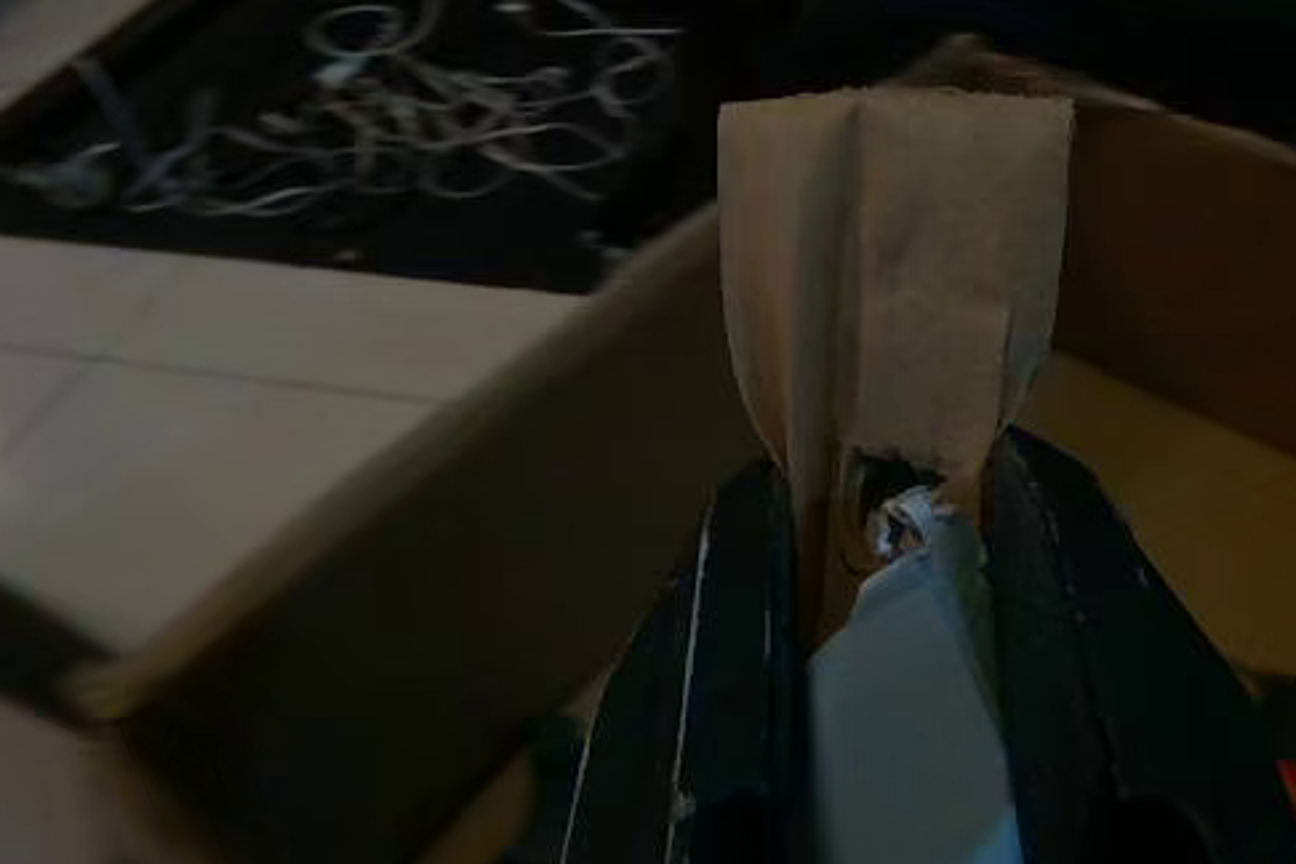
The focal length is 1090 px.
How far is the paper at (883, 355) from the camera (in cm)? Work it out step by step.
True span ≈ 3.1 cm
Edge pixels: (733, 351), (1042, 360)
Span in the image = √((1042 - 733)² + (360 - 351)²) = 309 px
Depth = focal length · true span / span in the image = 1090 · 3.1 / 309 = 10.9 cm
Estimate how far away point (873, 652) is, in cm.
8.5
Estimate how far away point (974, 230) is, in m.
0.105
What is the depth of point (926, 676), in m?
0.083
